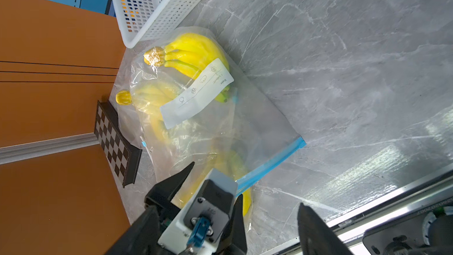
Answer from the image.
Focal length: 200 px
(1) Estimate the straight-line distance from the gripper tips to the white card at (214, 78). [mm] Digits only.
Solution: 257
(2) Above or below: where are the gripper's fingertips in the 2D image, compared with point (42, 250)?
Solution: above
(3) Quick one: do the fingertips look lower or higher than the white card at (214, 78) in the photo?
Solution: lower
